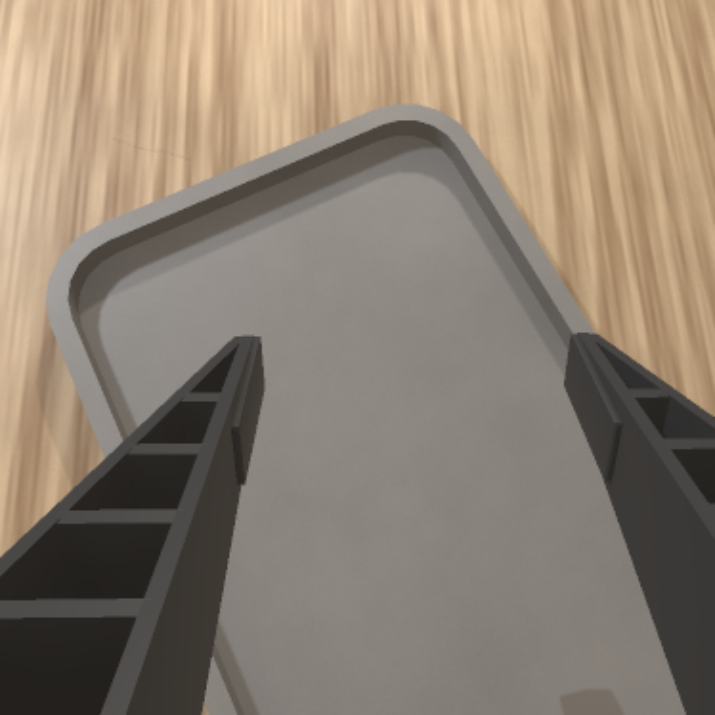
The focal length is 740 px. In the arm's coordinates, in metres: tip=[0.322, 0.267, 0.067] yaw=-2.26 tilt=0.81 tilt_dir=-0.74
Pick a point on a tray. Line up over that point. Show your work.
Tray: pixel (383, 450)
Spot straight below the gripper: (379, 433)
Gap right in the picture ≈ 0.001 m
Gap up in the picture ≈ -0.006 m
Picture right, in the arm's axes = (cos(yaw), sin(yaw)) = (cos(-2.26), sin(-2.26)) = (-0.636, -0.772)
Picture up, in the arm's axes = (-sin(yaw), cos(yaw)) = (0.772, -0.636)
Move = gap right × picture right + gap up × picture up = 0.001 × (-0.636, -0.772) + (-0.006) × (0.772, -0.636) = (-0.005, 0.003) m
New position = tip + move = (0.322, 0.267) + (-0.005, 0.003) = (0.317, 0.270) m
Distance to move = √((-0.005)² + 0.003²) = 0.006 m
Lined up to begin with (within 0.02 m)? 0.006 < 0.02, so yes
